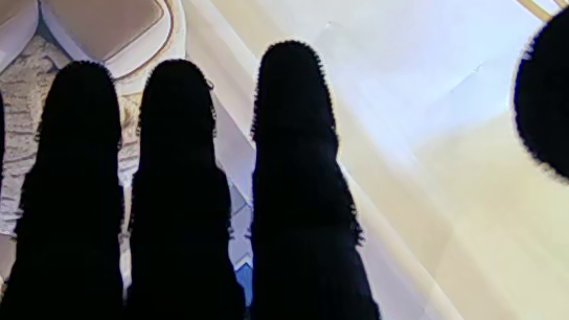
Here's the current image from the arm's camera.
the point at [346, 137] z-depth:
22 in
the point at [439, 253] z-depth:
23 in
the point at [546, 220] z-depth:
25 in
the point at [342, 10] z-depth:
22 in
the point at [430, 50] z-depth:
23 in
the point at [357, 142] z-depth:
22 in
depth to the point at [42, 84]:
19 in
